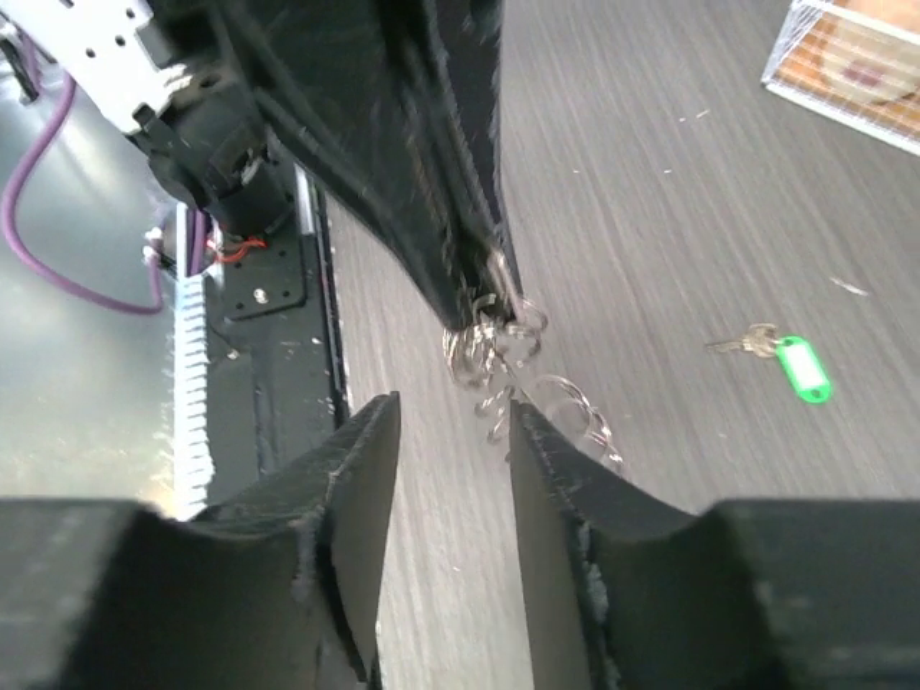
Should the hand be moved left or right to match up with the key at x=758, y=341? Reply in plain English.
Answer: Pretty sure it's right.
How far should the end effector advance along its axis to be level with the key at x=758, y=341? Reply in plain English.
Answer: Roughly 17.1 cm ahead of the tips.
